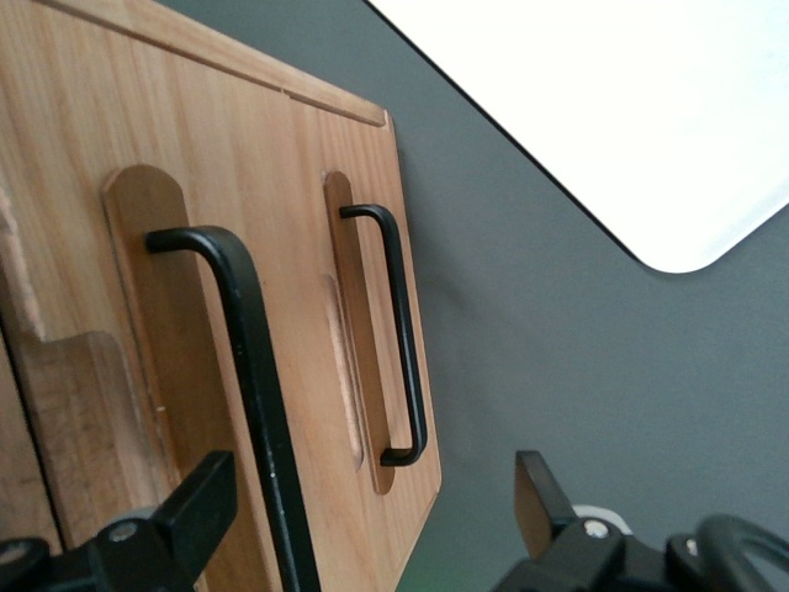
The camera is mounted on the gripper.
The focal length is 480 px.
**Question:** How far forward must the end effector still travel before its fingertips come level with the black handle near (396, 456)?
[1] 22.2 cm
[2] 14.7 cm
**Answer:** 2

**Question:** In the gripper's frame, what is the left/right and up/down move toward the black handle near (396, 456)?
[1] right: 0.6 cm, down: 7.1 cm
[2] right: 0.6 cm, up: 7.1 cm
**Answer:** 1

